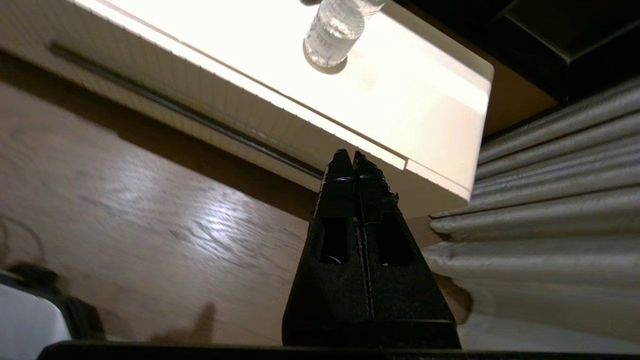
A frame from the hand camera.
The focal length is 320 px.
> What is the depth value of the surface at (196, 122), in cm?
58.9 centimeters.
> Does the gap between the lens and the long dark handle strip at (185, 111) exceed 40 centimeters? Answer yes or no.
Yes.
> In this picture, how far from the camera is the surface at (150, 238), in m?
0.760 meters.
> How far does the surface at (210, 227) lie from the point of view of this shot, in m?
0.807 meters.
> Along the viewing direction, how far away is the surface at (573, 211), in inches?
25.1 inches.
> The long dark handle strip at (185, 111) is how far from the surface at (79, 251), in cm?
43.2 centimeters.
